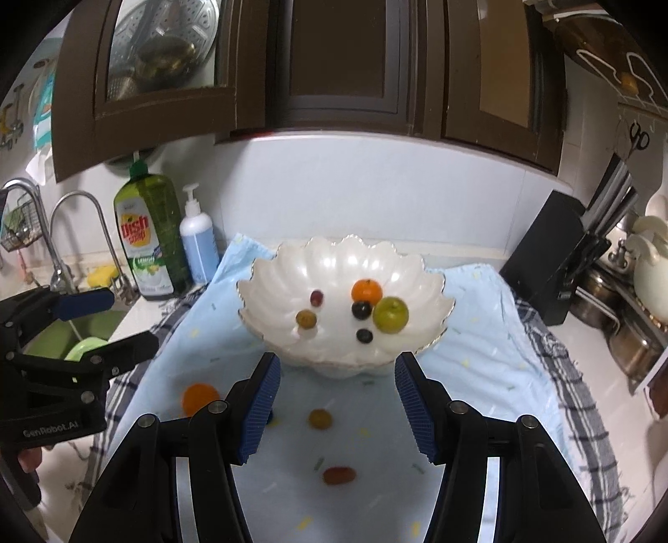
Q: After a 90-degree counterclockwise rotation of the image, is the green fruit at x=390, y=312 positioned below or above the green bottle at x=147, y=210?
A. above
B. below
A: A.
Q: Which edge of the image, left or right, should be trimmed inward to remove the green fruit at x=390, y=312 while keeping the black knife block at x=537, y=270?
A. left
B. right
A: A.
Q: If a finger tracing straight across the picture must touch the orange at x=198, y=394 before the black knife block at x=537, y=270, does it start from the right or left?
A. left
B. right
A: A.
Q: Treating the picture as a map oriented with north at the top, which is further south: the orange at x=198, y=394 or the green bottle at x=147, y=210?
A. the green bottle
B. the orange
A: B.
